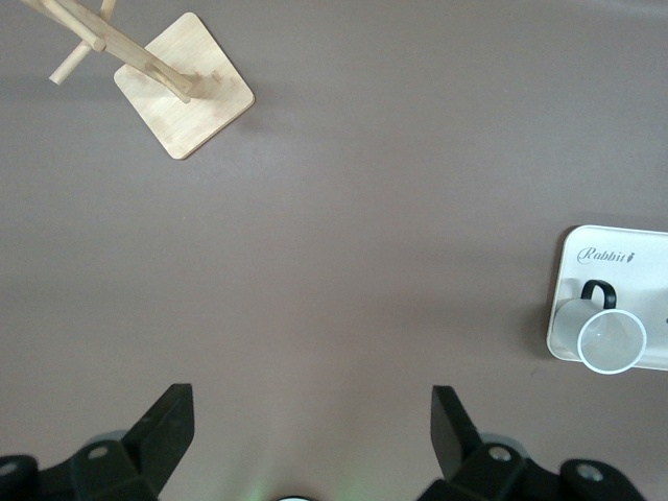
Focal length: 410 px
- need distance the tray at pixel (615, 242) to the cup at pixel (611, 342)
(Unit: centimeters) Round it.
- roughly 16cm
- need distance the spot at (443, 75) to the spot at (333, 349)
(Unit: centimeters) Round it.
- roughly 46cm
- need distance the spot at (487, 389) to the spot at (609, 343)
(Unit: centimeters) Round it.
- roughly 20cm
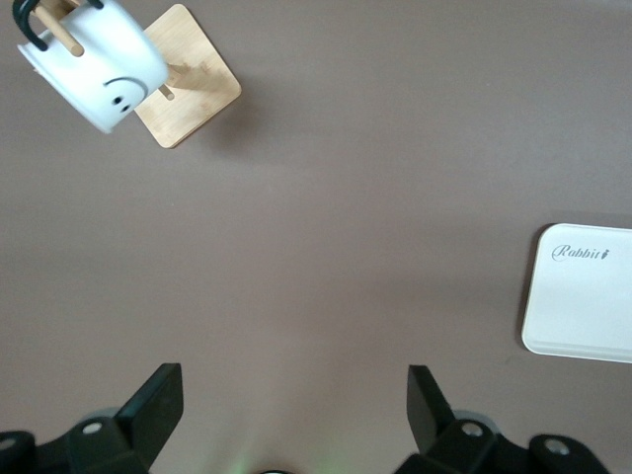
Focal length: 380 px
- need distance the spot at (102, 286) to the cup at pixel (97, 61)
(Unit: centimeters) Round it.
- roughly 47cm
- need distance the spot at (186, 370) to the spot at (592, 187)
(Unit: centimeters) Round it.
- roughly 74cm
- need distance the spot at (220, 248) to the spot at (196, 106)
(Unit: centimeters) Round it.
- roughly 23cm
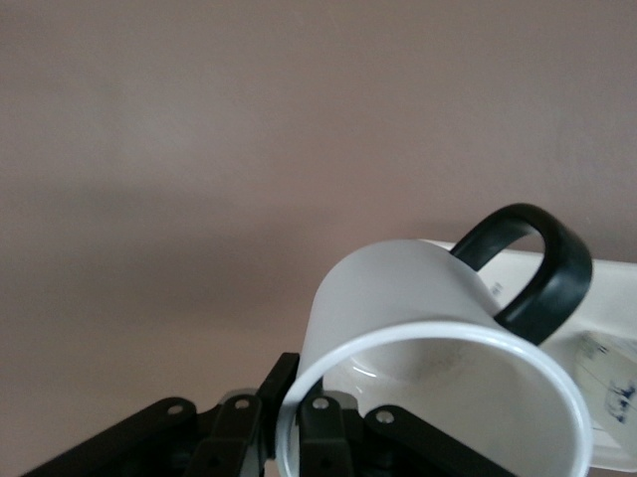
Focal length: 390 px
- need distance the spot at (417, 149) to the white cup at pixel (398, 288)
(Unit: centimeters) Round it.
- roughly 28cm
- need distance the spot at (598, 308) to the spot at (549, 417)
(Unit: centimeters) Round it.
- roughly 32cm
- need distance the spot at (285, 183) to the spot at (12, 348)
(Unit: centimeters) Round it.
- roughly 38cm
